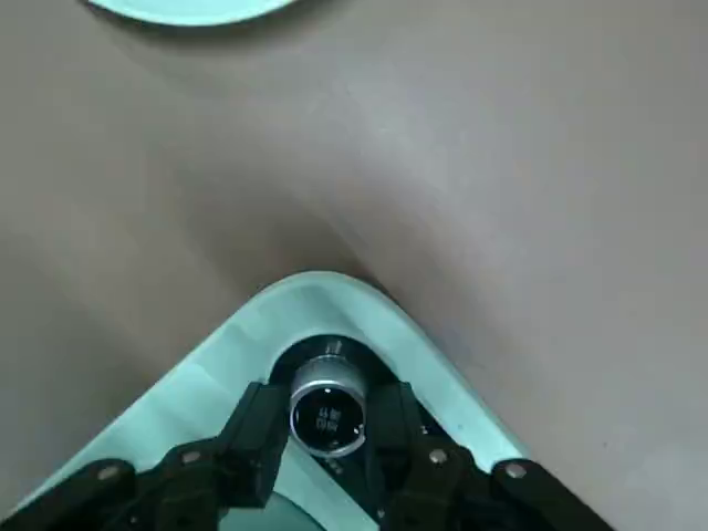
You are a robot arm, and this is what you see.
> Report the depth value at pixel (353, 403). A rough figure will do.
16 centimeters
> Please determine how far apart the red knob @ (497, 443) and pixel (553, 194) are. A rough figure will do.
no red knob in view
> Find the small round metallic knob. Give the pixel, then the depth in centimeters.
(328, 412), 16 centimeters
